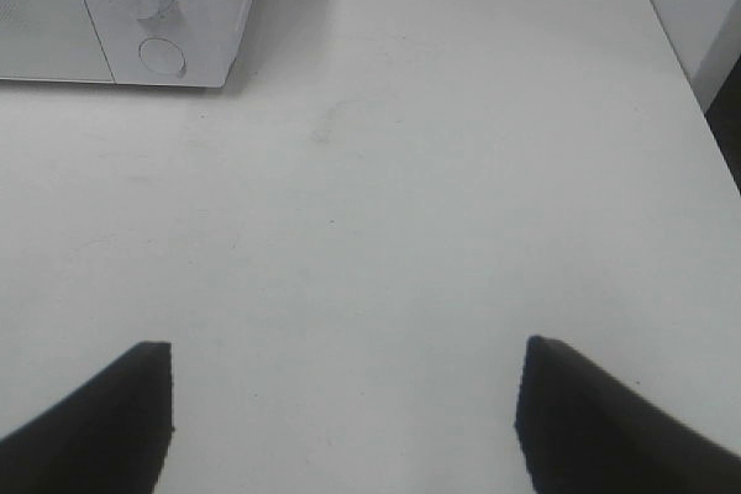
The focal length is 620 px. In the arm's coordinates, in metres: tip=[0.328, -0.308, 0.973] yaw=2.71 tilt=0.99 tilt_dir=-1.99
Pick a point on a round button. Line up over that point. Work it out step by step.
Round button: pixel (163, 57)
Going straight down, the gripper lands: below the picture
Gap right in the picture ≈ -0.139 m
Gap up in the picture ≈ 0.352 m
Picture right, in the arm's axes = (cos(yaw), sin(yaw)) = (cos(2.71), sin(2.71)) = (-0.908, 0.418)
Picture up, in the arm's axes = (-sin(yaw), cos(yaw)) = (-0.418, -0.908)
Move = gap right × picture right + gap up × picture up = -0.139 × (-0.908, 0.418) + 0.352 × (-0.418, -0.908) = (-0.021, -0.378) m
Goal = tip + move = (0.328, -0.308) + (-0.021, -0.378) = (0.307, -0.686) m
Length of the move = √((-0.021)² + (-0.378)²) = 0.379 m
Lined up before the move (within 0.02 m)? 0.379 ≥ 0.02, so no
